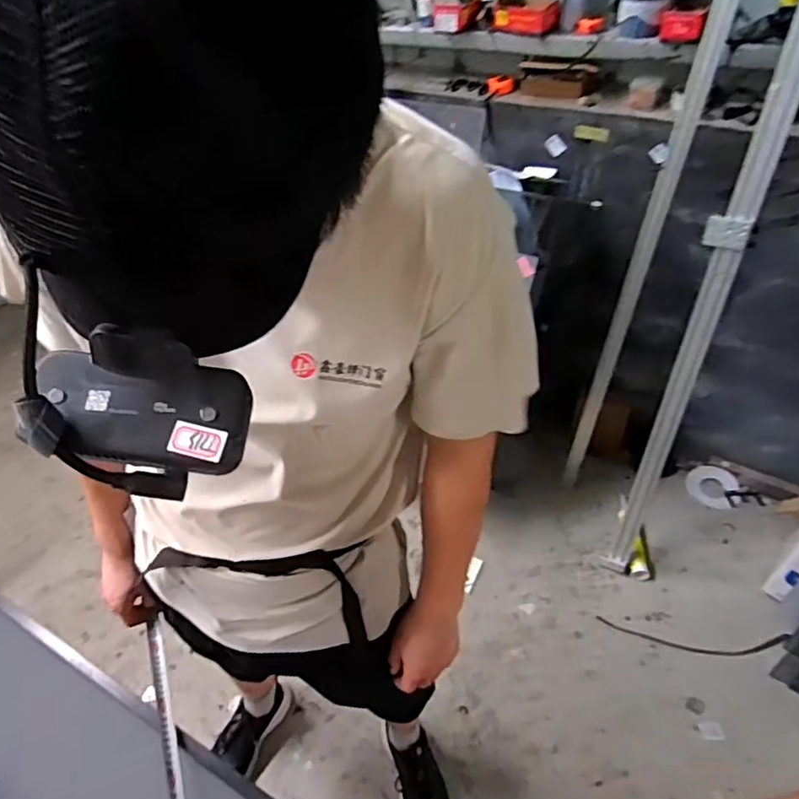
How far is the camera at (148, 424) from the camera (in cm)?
26.6
